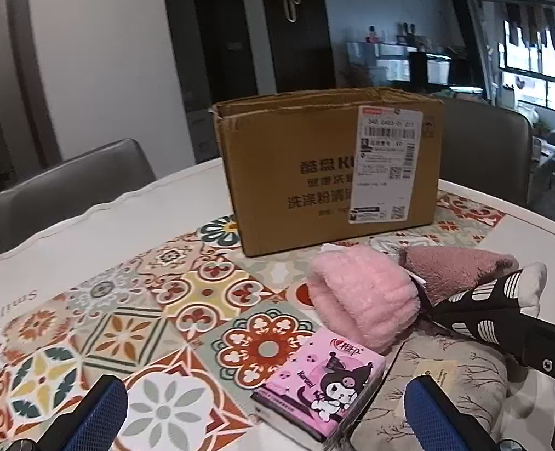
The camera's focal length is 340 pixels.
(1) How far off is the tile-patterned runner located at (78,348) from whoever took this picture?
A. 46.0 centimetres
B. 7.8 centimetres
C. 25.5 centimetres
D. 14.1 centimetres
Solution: C
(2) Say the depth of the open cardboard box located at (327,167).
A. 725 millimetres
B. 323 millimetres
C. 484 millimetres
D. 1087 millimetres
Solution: B
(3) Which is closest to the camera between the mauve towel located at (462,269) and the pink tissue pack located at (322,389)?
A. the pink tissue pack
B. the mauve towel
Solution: A
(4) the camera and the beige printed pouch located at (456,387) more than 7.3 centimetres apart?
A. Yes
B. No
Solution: A
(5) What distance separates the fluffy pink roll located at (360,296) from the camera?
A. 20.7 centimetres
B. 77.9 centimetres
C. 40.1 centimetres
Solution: A
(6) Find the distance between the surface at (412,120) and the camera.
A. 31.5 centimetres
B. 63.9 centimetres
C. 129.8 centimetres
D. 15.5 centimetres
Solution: A
